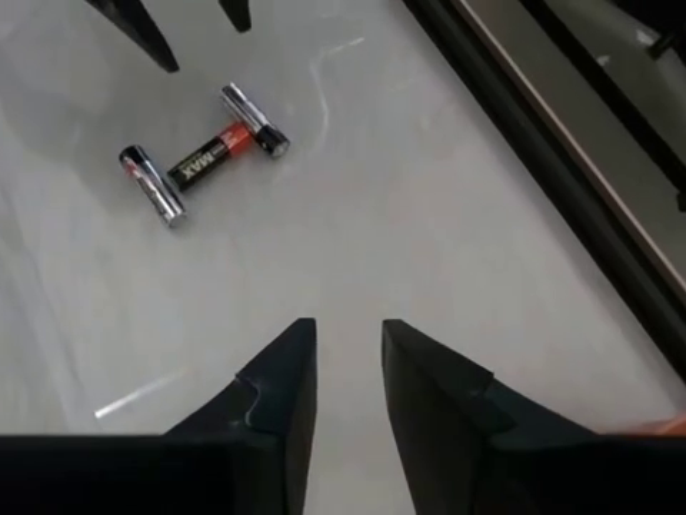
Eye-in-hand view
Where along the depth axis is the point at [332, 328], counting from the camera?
9.3 in
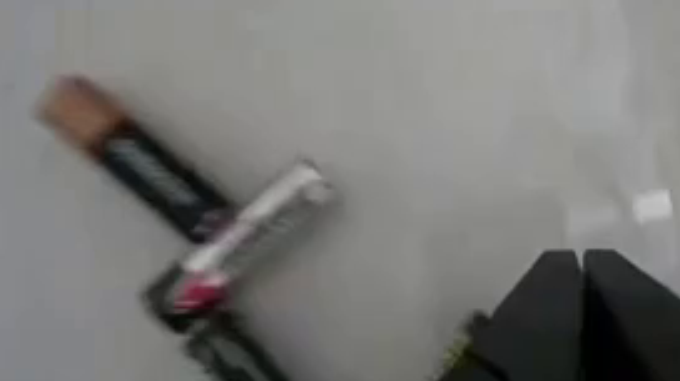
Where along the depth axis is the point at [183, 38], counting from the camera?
8.2 in
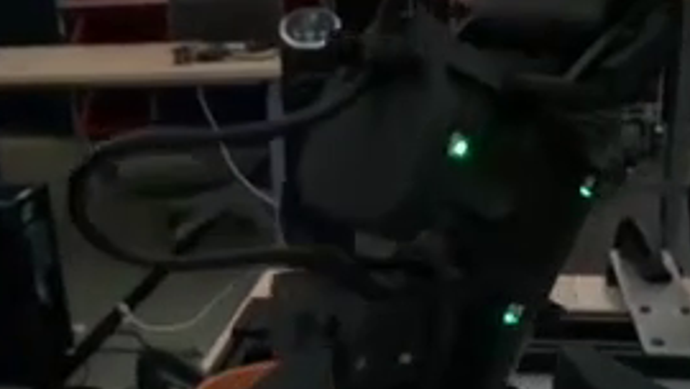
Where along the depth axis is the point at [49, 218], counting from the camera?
92.9 in
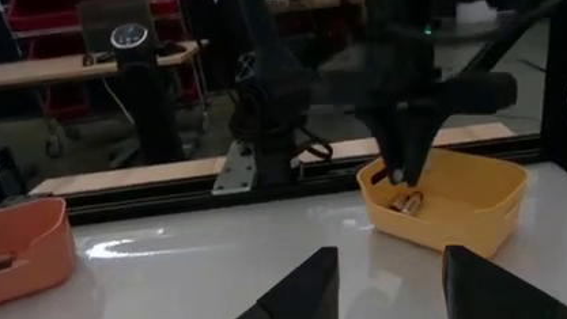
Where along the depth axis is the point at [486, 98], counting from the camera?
12.6 in
